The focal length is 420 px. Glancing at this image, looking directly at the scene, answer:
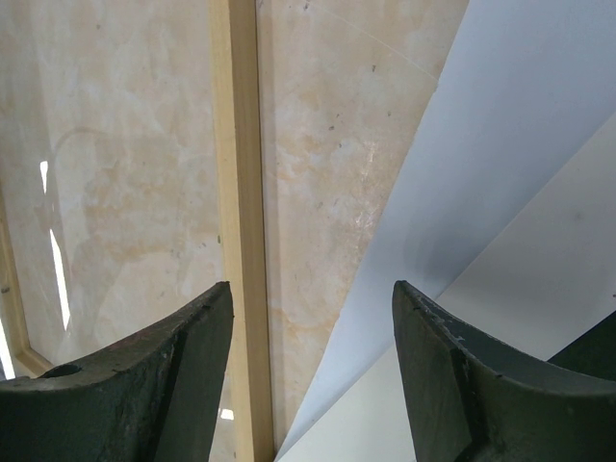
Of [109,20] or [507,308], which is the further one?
[109,20]

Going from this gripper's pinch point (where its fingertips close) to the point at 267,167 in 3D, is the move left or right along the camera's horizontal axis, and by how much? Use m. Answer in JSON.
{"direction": "left", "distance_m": 0.021}

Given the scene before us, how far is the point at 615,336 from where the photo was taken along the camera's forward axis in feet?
0.383

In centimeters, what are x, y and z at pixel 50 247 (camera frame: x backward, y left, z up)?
(-39.1, 23.8, -1.6)

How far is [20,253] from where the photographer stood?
44.6 centimetres

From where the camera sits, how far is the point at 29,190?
0.397 meters

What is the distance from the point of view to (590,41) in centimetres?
11.0

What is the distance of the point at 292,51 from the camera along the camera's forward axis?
0.177 m

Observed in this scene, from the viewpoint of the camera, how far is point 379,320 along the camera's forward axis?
171 mm

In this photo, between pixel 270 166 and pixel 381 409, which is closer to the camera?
pixel 381 409

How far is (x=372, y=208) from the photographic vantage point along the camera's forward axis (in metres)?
0.165

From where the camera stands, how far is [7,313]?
47.7 centimetres

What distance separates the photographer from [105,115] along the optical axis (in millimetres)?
285

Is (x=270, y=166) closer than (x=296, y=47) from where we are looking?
No

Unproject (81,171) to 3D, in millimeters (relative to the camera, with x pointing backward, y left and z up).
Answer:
(-322, 172, 45)

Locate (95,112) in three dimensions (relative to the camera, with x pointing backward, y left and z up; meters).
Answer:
(-0.291, 0.146, 0.082)

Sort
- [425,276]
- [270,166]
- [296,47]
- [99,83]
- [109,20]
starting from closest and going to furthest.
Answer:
1. [425,276]
2. [296,47]
3. [270,166]
4. [109,20]
5. [99,83]

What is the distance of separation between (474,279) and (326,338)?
78mm

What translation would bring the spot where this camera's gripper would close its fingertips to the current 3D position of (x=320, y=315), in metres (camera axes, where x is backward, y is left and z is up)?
(-0.044, -0.004, -0.018)

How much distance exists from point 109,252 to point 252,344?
166 mm

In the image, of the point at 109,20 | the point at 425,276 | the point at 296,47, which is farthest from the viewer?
the point at 109,20

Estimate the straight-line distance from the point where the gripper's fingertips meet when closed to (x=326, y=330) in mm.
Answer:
50

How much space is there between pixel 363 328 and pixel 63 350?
1.212 feet

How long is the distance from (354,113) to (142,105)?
15.2 cm

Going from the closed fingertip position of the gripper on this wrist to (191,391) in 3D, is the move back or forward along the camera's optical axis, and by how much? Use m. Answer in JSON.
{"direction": "back", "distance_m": 0.049}

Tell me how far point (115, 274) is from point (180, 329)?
0.246 meters

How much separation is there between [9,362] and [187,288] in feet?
1.357
